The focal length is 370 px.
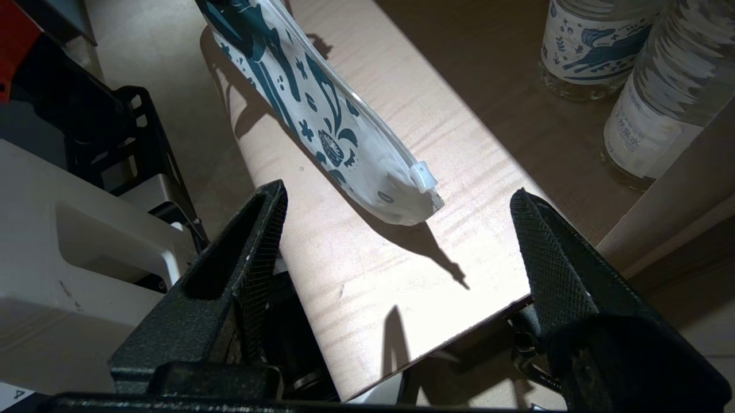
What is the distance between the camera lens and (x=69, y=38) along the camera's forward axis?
6.703 feet

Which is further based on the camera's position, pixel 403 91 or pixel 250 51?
pixel 403 91

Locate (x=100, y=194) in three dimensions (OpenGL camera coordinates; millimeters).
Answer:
(-261, 12, -355)

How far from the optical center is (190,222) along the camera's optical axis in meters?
0.508

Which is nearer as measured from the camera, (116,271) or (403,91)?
(403,91)

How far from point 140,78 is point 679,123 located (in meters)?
2.186

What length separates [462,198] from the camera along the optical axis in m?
0.291

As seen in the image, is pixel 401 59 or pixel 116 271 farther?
pixel 116 271

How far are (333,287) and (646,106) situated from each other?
23.3 cm

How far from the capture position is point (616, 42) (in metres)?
0.235

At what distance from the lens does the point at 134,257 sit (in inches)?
15.66

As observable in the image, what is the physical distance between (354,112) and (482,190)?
15.3 cm

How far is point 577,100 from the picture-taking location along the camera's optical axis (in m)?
0.294

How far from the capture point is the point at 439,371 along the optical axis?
893 millimetres

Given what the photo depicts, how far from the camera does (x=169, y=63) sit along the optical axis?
1.816 metres

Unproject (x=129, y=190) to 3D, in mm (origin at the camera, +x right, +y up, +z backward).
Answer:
(-340, 22, -520)

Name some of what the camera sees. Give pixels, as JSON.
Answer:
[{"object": "small white zip slider", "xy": [423, 175]}]

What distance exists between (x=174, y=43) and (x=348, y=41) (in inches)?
73.91
